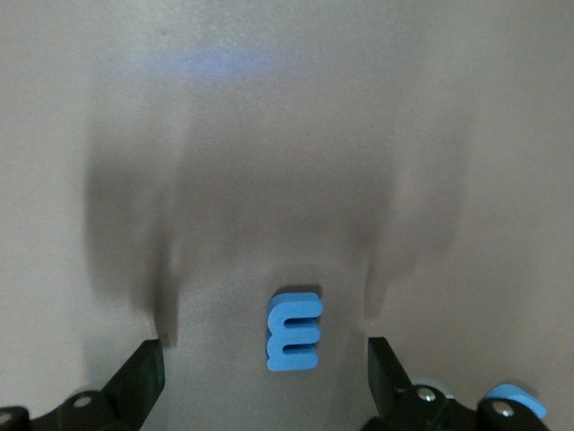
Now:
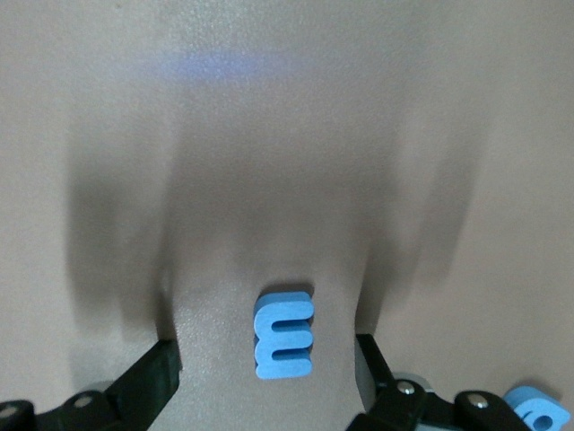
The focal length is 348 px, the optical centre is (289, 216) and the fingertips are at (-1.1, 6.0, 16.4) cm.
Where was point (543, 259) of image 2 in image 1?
[525, 261]
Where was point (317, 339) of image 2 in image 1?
[324, 335]
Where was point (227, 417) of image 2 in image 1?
[237, 406]
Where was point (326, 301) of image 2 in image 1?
[333, 299]
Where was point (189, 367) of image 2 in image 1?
[204, 358]
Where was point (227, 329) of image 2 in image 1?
[242, 324]
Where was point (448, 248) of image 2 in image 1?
[443, 245]
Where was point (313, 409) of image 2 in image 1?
[316, 400]
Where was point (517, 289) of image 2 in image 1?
[502, 289]
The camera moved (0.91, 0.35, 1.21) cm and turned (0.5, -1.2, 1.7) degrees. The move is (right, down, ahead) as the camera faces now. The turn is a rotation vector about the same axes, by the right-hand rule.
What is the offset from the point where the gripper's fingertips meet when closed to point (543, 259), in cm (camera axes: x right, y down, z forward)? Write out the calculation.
In image 1: (525, 261)
Lens distortion: small
Without the rotation = (525, 261) rotated by (-0.5, 1.2, -1.7) degrees = (537, 258)
Parallax in x = 537 - 543 = -6 px, too small to triangulate
Depth ~ 15.4 cm
Right of the camera ~ 11.4 cm
Down from the camera ~ 1.9 cm
From the fingertips = (right, down, depth) - fingertips = (11.4, 1.9, 15.4) - (-1.1, 6.0, 16.4) = (12.5, -4.1, -1.0) cm
If I closed now, would that point be between the fingertips? no
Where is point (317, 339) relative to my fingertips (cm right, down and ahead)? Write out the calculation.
In image 1: (324, 335)
Lens distortion: small
Without the rotation = (324, 335) rotated by (-0.5, 1.2, -1.7) degrees = (335, 337)
Parallax in x = 335 - 317 = 18 px
Pixels from centre = 335 - 289 = 46 px
Depth = (focal length * move right - pixels from centre * move ahead) / parallax = (348 * 0.91 - 46 * 1.21) / 18 = (316.68 - 55.66) / 18 = 261.02 / 18 = 14.5 cm
Right of the camera = (x - centre x) * depth / focal length = (317 - 289) * 14.5 / 348 = 1.2 cm
Down from the camera = (y - centre y) * depth / focal length = (339 - 216) * 14.5 / 348 = 5.1 cm
From the fingertips = (right, down, depth) - fingertips = (1.2, 5.1, 14.5) - (-1.1, 6.0, 16.4) = (2.3, -0.9, -1.9) cm
If I closed now, would that point be between the fingertips? maybe
